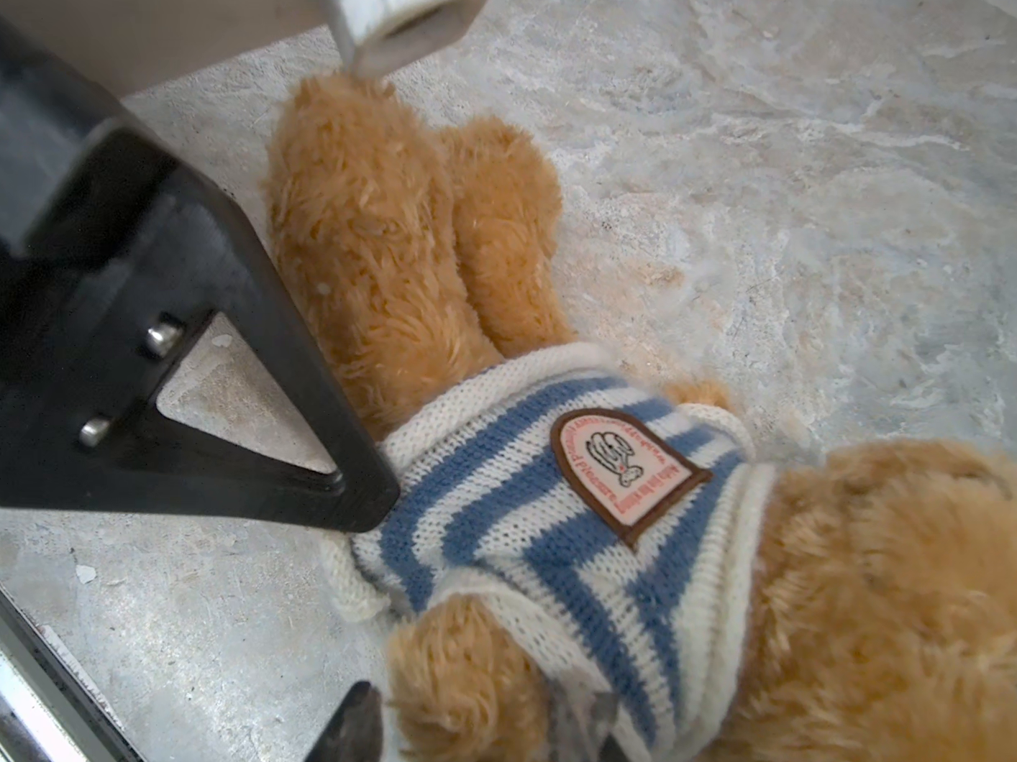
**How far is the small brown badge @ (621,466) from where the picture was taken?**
12 centimeters.

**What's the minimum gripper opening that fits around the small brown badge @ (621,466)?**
3 centimeters.

